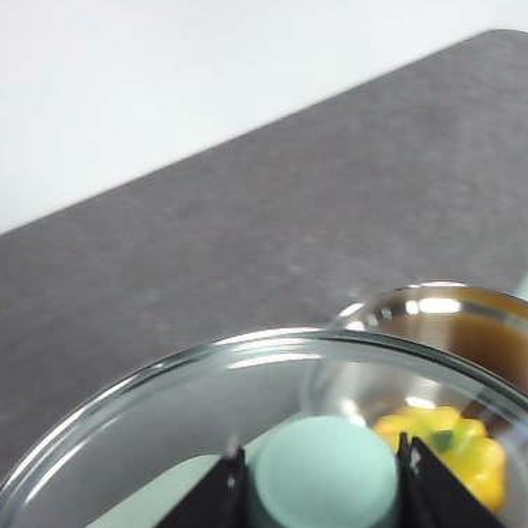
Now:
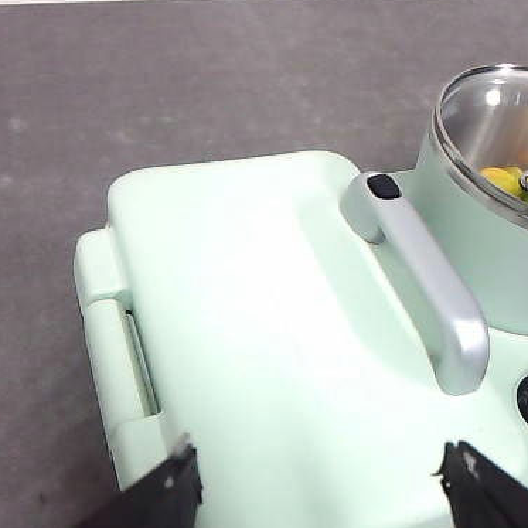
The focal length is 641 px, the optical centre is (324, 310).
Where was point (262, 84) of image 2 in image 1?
[107, 318]
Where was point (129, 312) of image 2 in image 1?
out of view
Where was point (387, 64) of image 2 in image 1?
[238, 235]
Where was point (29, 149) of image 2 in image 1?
out of view
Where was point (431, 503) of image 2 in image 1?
out of view
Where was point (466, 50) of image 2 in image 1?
[316, 184]
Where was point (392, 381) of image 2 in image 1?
out of view
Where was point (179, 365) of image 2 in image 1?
out of view
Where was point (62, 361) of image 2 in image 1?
out of view
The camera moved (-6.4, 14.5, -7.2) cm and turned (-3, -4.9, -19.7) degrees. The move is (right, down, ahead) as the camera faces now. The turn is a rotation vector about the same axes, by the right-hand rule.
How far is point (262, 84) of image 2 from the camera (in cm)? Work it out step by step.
Same point in image 1: (107, 318)
Lens distortion: small
Without the rotation = (107, 318) rotated by (3, 4.9, 19.7) degrees = (180, 222)
Shift in y = 222 − 84 = 138 px
Pixels from centre = 222 − 310 = -88 px
Depth = (focal length × move down − pixels from centre × move ahead) / shift = (641 × 14.5 − (-88) × (-7.2)) / 138 = (9294.5 − 633.6) / 138 = 8660.9 / 138 = 62.8 cm
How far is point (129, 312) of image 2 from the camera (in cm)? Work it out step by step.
Same point in image 1: out of view, so can't triangulate
Depth by eye ≈ 35.3 cm
